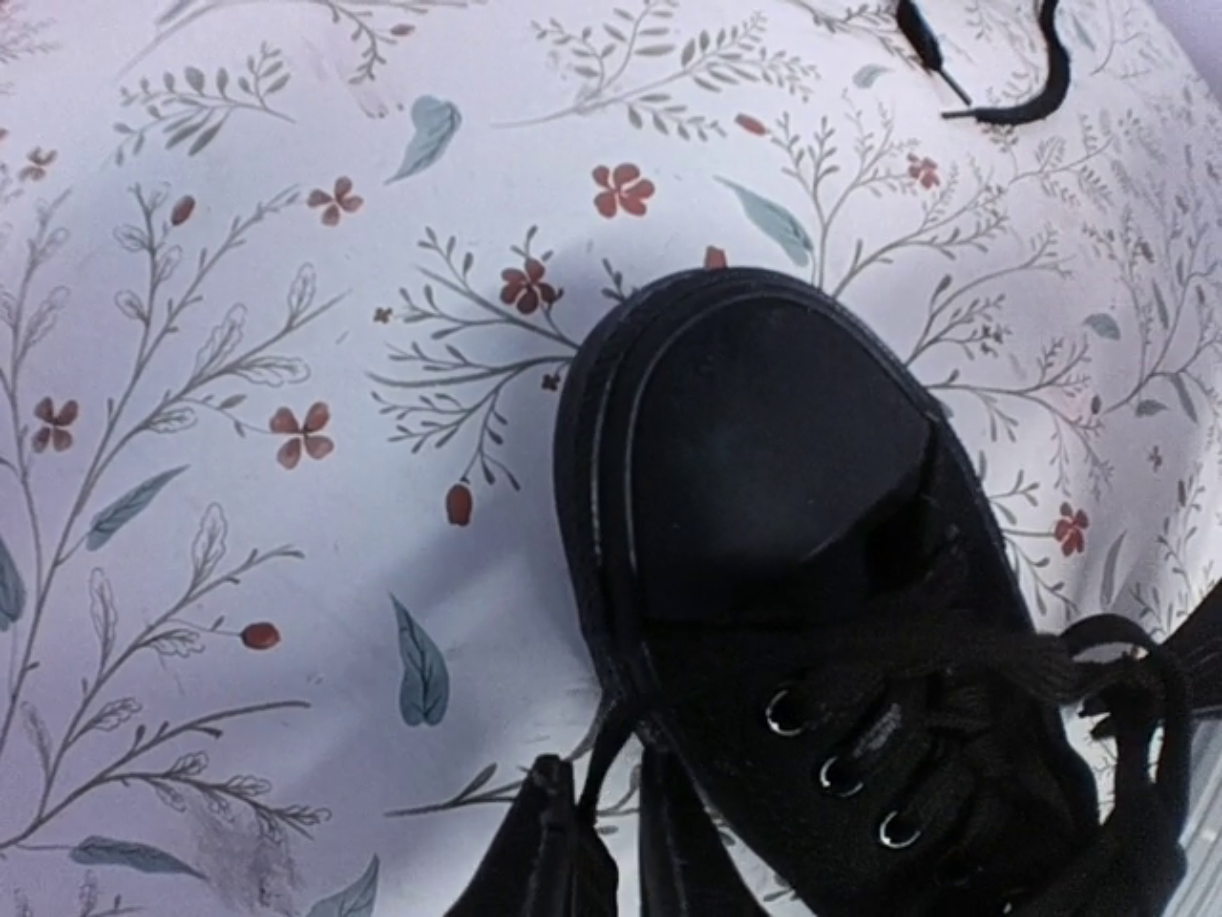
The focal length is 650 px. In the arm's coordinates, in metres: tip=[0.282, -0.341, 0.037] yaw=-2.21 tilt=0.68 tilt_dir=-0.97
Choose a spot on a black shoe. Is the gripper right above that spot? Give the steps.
Black shoe: at (808, 625)
Going straight down, the gripper lands at: (567, 732)
Error right in the picture ≈ 0.029 m
Error up in the picture ≈ 0.024 m
Picture right, in the arm's axes = (cos(yaw), sin(yaw)) = (cos(-2.21), sin(-2.21)) = (-0.597, -0.803)
Picture up, in the arm's axes = (-sin(yaw), cos(yaw)) = (0.803, -0.597)
Move = error right × picture right + error up × picture up = 0.029 × (-0.597, -0.803) + 0.024 × (0.803, -0.597) = (0.002, -0.038) m
New position = tip + move = (0.282, -0.341) + (0.002, -0.038) = (0.284, -0.379) m
Length of the move = √(0.002² + (-0.038)²) = 0.038 m
Lined up (within 0.02 m)? 0.038 ≥ 0.02, so no
